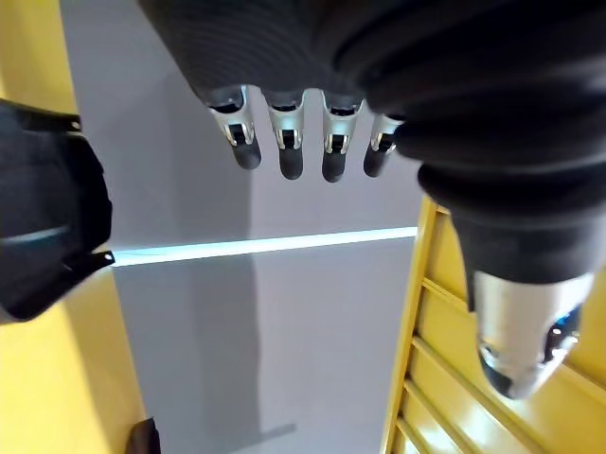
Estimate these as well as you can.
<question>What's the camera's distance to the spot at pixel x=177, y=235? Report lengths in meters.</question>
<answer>0.701 meters or so.</answer>
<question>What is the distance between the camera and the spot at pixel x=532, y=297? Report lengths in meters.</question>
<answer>The spot at pixel x=532, y=297 sits about 0.079 meters away.</answer>
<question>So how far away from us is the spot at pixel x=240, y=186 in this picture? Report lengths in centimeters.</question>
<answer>The camera is 70.8 centimeters from the spot at pixel x=240, y=186.</answer>
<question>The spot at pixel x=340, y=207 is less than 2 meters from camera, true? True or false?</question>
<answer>true</answer>
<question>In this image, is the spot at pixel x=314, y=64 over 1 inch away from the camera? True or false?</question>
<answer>true</answer>
